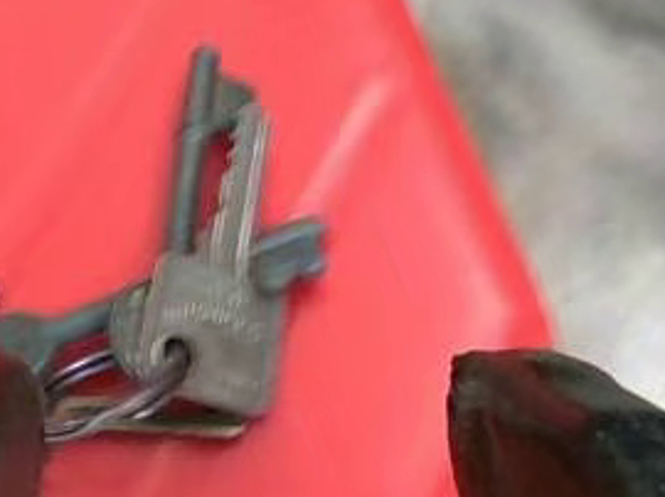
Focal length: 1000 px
Distance from camera to the spot at column 134, row 259: does it exceed 10 centimetres?
Yes
Tell me the distance from the viewpoint to the spot at column 230, row 87. Measure in cm. No need to be exact. Say it as you would aloud.
Sixteen centimetres
Estimate how far from the lens the spot at column 424, row 210 is. Measure in cm. No need to be exact. Say it as you would aloud.
Fifteen centimetres
Tell me which of the spot at column 82, row 92 and the spot at column 279, row 471 is more distant from the lens.
The spot at column 82, row 92
Need depth of the spot at column 286, row 47 from the camera. Measure in cm. No need to be exact. Say it as you would aloud.
Seventeen centimetres
Where along the depth axis is the spot at column 548, row 407, counting from the camera (cm)? No need to be exact. Say it as you would aloud.
Eight centimetres
